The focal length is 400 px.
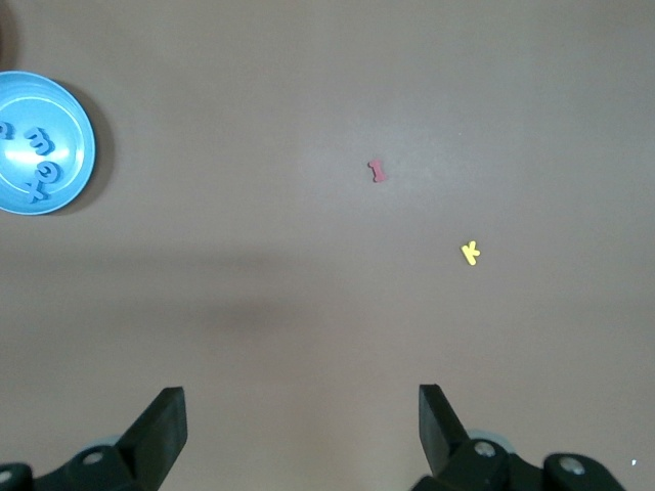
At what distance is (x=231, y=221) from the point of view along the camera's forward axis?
0.598 meters

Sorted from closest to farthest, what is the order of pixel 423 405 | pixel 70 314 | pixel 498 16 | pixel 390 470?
pixel 423 405 → pixel 498 16 → pixel 70 314 → pixel 390 470

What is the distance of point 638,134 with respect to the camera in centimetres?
58.5

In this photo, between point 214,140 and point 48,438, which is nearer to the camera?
point 214,140

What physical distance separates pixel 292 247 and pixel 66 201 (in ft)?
1.087

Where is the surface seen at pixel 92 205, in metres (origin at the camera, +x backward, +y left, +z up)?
(-0.593, 0.358, 0.063)

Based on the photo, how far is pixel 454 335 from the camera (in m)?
0.626

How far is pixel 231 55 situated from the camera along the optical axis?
1.849 feet

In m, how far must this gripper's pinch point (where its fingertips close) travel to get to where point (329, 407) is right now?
0.520

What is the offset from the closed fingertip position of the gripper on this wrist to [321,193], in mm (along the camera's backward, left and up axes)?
(-430, 1, 139)

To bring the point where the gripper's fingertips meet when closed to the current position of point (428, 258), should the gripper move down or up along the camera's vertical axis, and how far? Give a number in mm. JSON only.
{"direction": "up", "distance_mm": 43}

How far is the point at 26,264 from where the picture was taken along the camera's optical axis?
60.5 centimetres

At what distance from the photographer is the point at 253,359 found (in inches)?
24.78

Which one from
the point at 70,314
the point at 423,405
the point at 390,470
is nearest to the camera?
the point at 423,405

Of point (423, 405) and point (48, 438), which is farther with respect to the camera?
point (48, 438)

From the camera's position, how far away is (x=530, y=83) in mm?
574

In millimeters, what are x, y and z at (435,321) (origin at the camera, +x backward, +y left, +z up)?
(-623, -166, -117)

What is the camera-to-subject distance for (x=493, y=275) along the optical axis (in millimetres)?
613

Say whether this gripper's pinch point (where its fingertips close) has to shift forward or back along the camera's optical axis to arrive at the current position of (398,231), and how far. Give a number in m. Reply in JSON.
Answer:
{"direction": "forward", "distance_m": 0.439}

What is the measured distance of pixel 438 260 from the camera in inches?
23.98

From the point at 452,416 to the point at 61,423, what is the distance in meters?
0.745

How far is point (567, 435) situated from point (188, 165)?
74.8 centimetres

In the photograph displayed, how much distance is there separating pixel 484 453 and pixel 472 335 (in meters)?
0.563

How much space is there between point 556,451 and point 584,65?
0.613 metres

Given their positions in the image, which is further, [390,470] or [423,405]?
[390,470]

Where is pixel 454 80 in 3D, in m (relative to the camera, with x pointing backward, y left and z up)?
(-0.572, -0.181, 0.243)

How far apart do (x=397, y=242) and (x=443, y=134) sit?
0.174 metres
